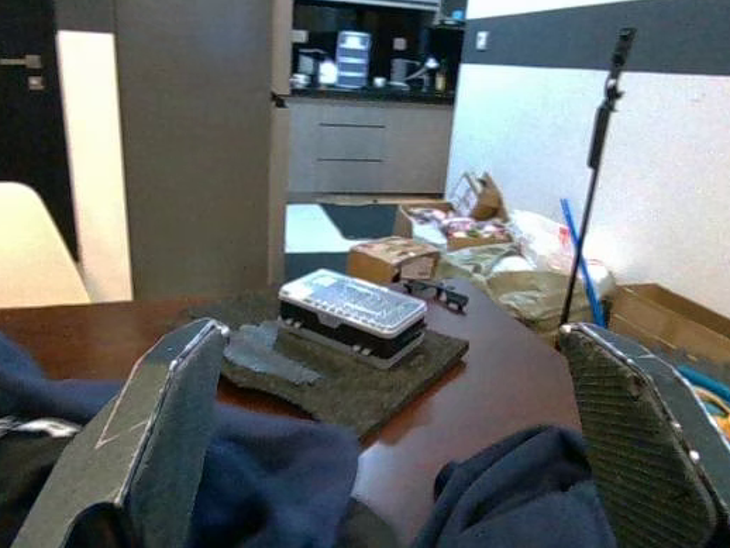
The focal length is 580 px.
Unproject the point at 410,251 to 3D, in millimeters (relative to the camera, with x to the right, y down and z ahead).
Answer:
(148, -74, 1873)

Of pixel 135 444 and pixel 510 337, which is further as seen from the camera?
pixel 510 337

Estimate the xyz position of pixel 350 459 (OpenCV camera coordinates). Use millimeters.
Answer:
(-7, 89, 277)

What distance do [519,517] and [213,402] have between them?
24.2cm

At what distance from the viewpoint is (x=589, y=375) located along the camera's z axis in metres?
0.102

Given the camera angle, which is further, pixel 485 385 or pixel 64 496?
pixel 485 385

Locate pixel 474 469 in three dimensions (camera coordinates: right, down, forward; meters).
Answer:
(0.064, 0.115, 0.338)

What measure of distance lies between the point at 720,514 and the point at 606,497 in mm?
28

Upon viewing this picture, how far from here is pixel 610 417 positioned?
93mm

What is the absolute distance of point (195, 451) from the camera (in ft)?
0.297

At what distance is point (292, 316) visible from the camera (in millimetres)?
618

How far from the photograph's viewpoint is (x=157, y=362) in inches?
3.45

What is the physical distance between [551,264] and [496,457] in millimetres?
1459

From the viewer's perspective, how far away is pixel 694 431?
7.6 cm

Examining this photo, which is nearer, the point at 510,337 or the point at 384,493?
the point at 384,493

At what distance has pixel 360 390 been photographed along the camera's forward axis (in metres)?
0.530

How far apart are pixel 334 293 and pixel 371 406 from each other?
0.508 feet

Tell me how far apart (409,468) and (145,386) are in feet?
1.312

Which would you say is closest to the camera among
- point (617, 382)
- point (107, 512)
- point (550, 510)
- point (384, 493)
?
point (107, 512)

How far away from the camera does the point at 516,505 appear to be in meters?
0.309

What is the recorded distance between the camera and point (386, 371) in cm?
56.6

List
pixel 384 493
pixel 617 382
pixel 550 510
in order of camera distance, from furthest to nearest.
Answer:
1. pixel 384 493
2. pixel 550 510
3. pixel 617 382

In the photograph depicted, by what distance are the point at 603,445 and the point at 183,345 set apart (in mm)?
71
